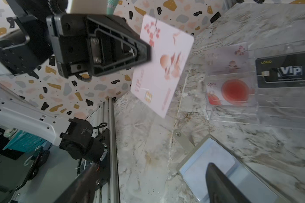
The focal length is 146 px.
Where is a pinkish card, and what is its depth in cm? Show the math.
Position in the image: (167, 65)
Edges: (142, 102), (170, 25)
Size in pixels = √((170 − 142)² + (102 − 25)²) = 82 px
Physical size ≈ 8.3 cm
Depth = focal length × physical size / size in pixels = 146 × 8.3 / 82 = 14.8 cm
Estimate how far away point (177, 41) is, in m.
0.123
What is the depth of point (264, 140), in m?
0.265
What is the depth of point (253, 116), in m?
0.301
